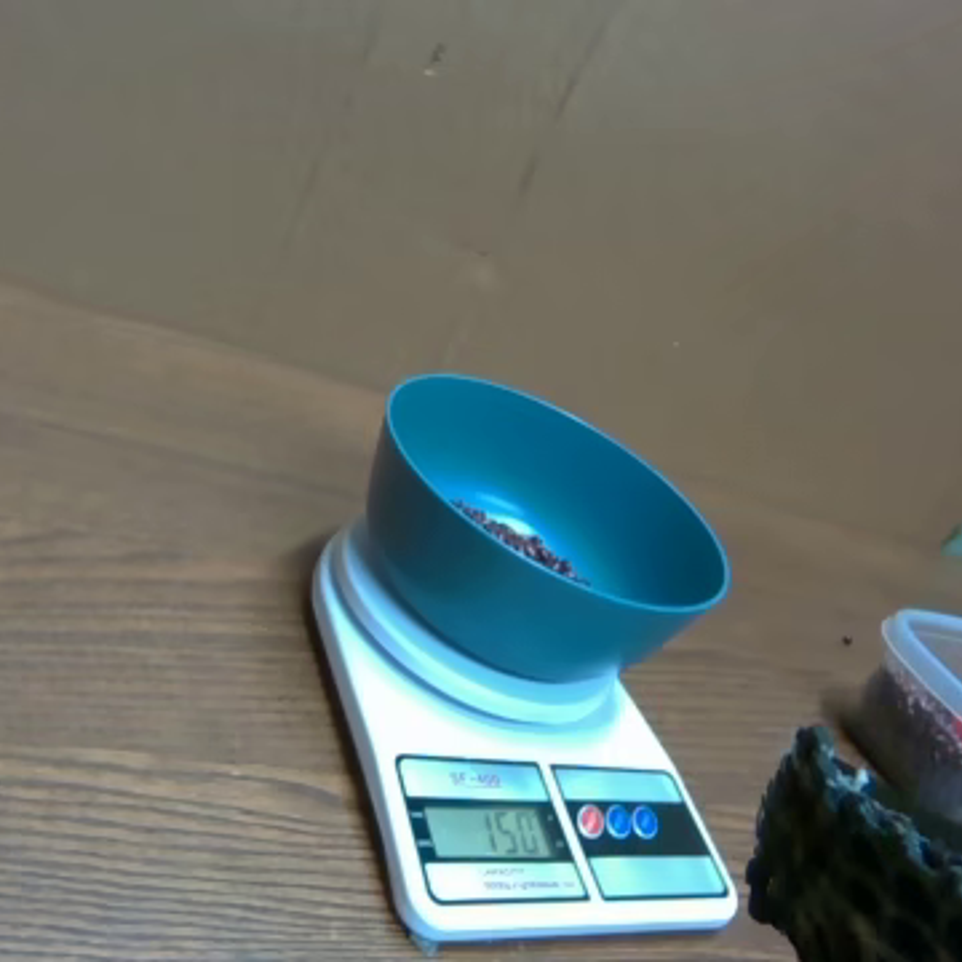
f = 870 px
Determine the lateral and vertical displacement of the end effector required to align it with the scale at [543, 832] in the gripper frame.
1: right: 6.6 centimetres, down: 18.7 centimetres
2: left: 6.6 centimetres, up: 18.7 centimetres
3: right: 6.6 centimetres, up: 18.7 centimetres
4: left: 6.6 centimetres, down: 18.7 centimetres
1: right: 6.6 centimetres, down: 18.7 centimetres

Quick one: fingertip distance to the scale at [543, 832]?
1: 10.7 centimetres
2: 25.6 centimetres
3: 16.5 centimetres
2: 25.6 centimetres

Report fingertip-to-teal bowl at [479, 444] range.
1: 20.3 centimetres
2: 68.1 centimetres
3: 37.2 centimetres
3: 37.2 centimetres

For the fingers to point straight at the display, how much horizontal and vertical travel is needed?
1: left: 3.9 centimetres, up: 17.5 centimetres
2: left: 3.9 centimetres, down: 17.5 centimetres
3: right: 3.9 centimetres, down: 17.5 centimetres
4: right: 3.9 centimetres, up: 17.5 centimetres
3: right: 3.9 centimetres, down: 17.5 centimetres

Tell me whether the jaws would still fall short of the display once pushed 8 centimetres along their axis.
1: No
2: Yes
2: Yes

